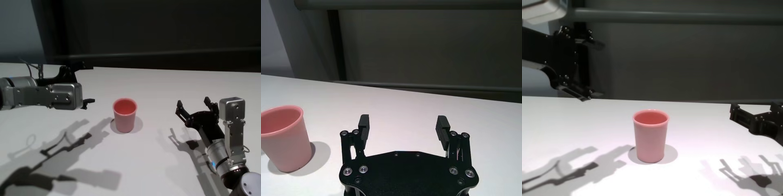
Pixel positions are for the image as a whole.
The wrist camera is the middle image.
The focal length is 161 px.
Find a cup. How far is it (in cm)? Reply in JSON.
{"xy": [285, 137], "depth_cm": 20.9}
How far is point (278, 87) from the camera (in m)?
0.493
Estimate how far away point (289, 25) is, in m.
0.588
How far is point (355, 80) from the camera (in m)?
1.027
